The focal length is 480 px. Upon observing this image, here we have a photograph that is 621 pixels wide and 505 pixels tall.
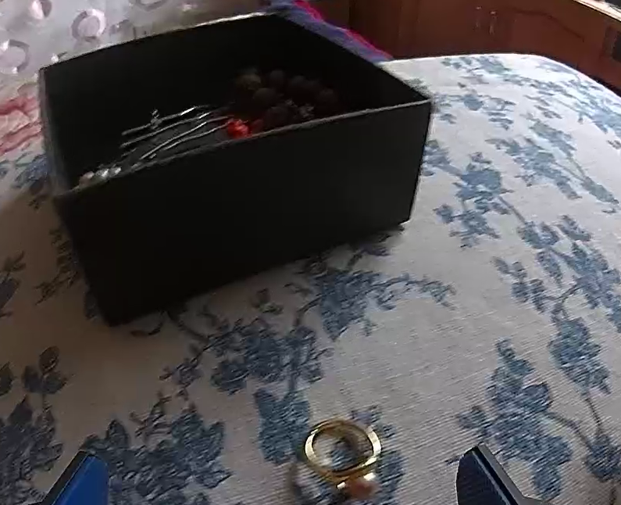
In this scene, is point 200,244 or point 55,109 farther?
point 55,109

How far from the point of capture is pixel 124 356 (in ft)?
0.47

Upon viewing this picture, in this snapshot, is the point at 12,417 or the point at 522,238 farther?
the point at 522,238

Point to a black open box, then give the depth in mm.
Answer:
(234, 160), 135 mm

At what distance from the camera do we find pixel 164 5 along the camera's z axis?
5.885 feet

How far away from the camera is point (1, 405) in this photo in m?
0.13

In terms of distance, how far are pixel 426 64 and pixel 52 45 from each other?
1.86 metres

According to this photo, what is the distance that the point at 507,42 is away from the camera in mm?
1286

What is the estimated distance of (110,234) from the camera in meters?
0.13

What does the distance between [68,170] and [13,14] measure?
185.7 centimetres

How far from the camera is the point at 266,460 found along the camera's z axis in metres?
0.12

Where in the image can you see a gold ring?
[344, 457]

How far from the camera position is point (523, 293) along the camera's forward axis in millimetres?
173

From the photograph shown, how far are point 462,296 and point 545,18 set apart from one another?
1345mm

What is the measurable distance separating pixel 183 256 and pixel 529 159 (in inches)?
7.82

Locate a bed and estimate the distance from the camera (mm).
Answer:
(558, 231), 203 mm

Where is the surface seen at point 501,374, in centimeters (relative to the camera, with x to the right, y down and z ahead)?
(6.3, 3.8, 14.5)

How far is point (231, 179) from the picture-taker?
0.453 ft

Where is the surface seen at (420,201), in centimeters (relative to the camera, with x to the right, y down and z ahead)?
(4.9, -2.3, 21.0)

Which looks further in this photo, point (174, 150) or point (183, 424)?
point (174, 150)
